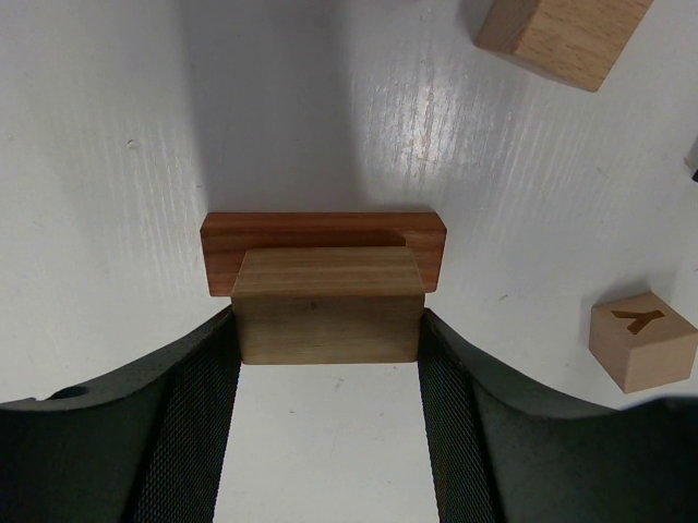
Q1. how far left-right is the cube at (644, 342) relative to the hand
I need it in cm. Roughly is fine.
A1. 13 cm to the right.

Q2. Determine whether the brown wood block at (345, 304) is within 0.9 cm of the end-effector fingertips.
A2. nope

